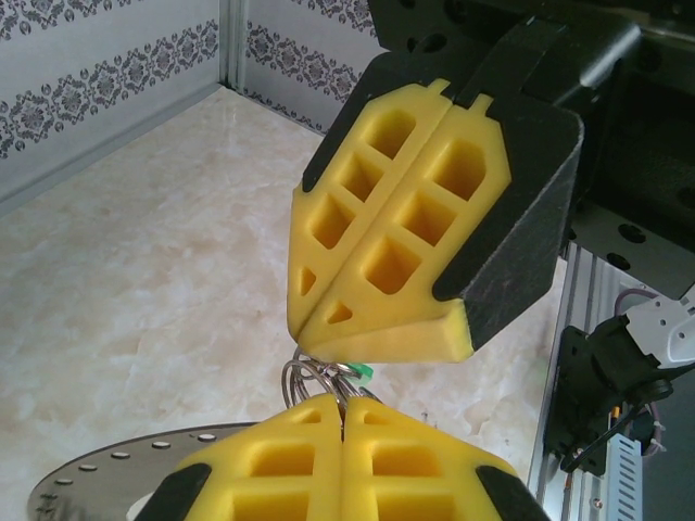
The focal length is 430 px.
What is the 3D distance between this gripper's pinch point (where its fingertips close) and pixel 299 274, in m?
0.03

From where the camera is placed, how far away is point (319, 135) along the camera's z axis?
0.84 m

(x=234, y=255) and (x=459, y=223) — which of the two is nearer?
(x=459, y=223)

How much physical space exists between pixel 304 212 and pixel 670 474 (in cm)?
63.4

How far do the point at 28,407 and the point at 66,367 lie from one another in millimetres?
47

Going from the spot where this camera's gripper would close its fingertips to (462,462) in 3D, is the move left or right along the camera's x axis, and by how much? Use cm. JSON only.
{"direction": "right", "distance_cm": 1.8}

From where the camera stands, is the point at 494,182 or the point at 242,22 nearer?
the point at 494,182

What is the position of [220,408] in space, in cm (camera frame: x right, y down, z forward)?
(-12.5, 15.2, 44.6)

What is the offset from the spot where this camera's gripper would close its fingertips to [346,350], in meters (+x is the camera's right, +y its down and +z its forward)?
(0.001, -0.015, 0.003)

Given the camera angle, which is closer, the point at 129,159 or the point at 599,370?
the point at 599,370

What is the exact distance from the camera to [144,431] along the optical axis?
0.42 meters

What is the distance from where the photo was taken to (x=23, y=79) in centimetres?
52.4

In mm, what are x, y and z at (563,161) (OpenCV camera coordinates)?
(38, -17, 72)

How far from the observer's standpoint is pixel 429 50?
99 mm

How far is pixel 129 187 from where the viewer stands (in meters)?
0.61

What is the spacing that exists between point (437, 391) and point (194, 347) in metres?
0.29

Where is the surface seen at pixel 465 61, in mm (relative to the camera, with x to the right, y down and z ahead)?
(27, -43, 90)

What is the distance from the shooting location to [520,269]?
90mm

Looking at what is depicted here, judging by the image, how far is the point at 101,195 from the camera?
1.934 ft

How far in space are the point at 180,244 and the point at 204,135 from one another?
247mm

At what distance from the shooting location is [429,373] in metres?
0.53

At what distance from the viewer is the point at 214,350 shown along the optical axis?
485 millimetres

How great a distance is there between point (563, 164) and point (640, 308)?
463 millimetres

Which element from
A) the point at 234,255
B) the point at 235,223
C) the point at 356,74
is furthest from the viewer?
the point at 356,74

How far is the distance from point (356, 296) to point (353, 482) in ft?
0.12

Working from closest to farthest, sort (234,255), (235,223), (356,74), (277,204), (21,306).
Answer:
1. (21,306)
2. (234,255)
3. (235,223)
4. (277,204)
5. (356,74)

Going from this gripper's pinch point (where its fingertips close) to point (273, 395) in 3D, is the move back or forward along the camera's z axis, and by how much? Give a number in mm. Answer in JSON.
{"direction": "forward", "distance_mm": 374}
